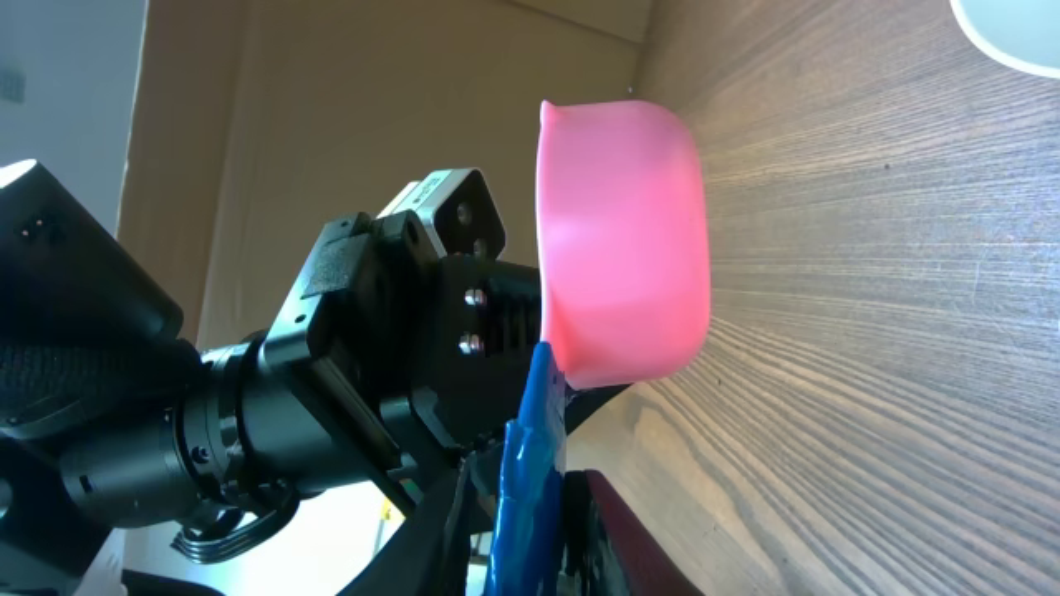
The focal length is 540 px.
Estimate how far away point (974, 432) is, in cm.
24.0
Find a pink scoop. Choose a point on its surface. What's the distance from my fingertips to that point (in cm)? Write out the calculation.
Where the fingertips would meet: at (523, 494), depth ~ 9.5 cm
Pink scoop: at (623, 254), depth ~ 11.1 cm
Forward = object depth - fingertip depth = 11.1 - 9.5 = 1.6 cm
Right of the fingertips ~ 2.1 cm
Down from the fingertips ~ -4.4 cm
Total distance = sqrt(forward**2 + right**2 + down**2) = sqrt(1.6**2 + 2.1**2 + (-4.4)**2) = 5.1 cm
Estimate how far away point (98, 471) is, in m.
0.169
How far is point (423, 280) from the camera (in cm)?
16.8
